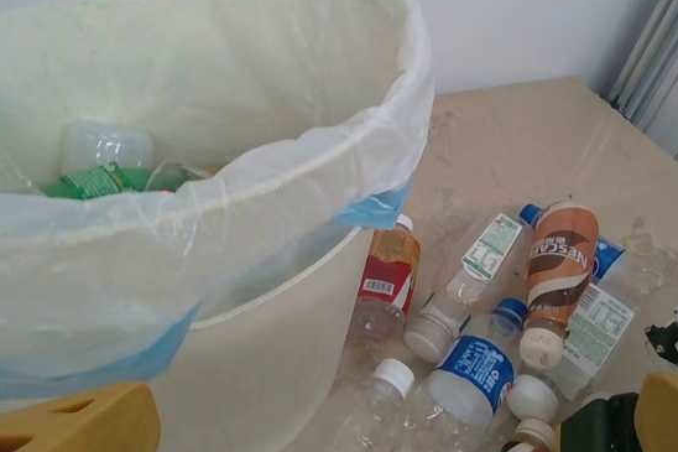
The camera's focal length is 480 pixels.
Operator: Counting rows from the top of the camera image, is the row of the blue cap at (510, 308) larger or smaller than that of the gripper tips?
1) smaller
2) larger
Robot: 1)
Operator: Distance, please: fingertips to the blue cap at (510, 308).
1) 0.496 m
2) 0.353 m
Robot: 2)
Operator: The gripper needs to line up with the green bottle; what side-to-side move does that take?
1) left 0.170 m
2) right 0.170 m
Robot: 1)
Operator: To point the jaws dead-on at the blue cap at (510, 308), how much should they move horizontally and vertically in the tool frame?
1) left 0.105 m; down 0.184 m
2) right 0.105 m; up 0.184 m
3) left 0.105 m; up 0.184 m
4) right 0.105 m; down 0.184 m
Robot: 4)
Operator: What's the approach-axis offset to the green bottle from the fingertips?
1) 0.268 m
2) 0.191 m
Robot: 2)
